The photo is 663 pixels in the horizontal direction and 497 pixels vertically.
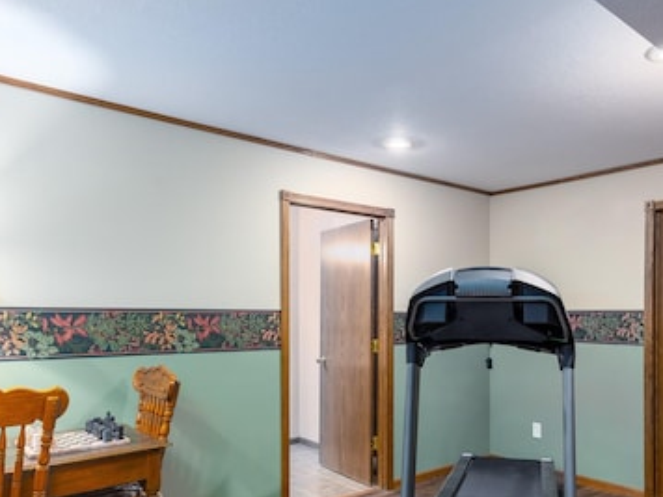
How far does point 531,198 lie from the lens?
177 inches

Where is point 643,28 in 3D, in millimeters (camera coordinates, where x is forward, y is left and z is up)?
(1549, -880, 617)

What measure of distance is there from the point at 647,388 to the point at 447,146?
2.12 metres

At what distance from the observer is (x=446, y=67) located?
2.44 metres

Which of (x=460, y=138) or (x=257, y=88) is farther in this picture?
(x=460, y=138)

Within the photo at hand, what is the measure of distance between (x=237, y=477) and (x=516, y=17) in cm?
281

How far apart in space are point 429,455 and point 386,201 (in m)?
1.97

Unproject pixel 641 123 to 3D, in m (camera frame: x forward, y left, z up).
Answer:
(2.96, -1.70, 0.68)

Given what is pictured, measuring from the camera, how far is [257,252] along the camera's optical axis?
11.6 feet

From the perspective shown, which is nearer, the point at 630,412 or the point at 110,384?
the point at 110,384

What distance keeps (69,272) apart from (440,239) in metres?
2.59

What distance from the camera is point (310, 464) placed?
4717mm

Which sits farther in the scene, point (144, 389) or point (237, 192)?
point (237, 192)

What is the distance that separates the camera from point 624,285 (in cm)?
375

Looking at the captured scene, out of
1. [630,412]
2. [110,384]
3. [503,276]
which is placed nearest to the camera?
[503,276]

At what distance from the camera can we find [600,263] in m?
3.92

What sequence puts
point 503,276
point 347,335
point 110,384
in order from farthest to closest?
1. point 347,335
2. point 110,384
3. point 503,276

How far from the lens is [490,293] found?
2.50 metres

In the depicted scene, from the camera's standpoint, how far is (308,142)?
11.9ft

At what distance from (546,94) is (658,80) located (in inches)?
19.1

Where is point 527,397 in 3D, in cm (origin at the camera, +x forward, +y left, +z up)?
(431, -159, -120)

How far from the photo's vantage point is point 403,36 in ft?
7.24

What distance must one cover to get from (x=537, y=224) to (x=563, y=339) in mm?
2098
